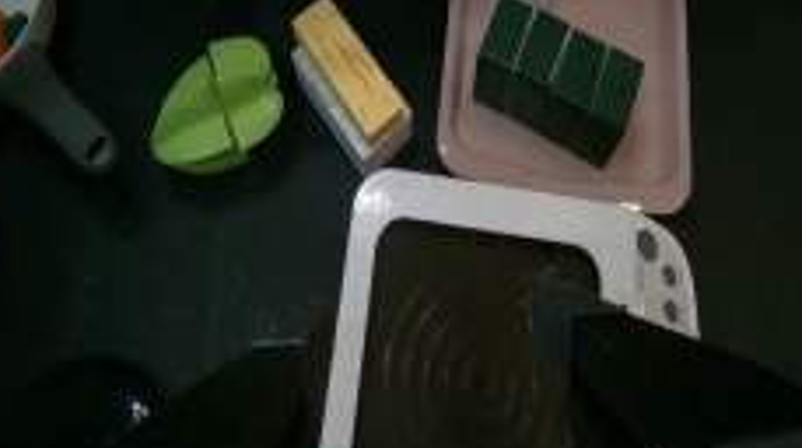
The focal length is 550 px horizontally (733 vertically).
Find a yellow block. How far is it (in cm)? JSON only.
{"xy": [348, 78], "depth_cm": 31.3}
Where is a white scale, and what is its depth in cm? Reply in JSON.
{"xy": [492, 386], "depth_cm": 26.0}
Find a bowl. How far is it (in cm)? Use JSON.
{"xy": [1, 1], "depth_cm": 36.1}
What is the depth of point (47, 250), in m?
0.32
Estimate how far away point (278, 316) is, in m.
0.31
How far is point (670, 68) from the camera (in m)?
0.35
